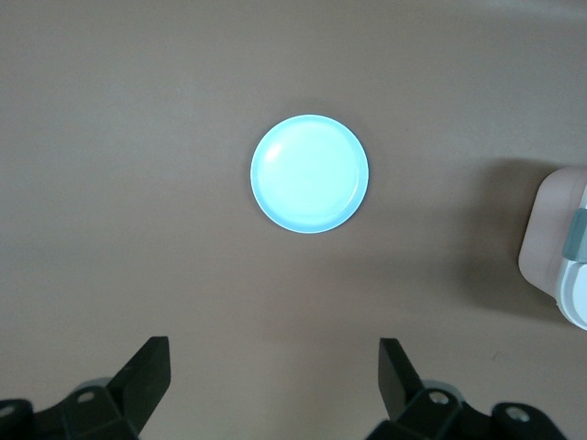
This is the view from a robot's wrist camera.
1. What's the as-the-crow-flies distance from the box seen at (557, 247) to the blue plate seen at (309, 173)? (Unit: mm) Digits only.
366
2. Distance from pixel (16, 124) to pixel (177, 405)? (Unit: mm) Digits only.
559
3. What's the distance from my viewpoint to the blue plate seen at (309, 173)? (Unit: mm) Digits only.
576
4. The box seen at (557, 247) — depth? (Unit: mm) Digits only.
480
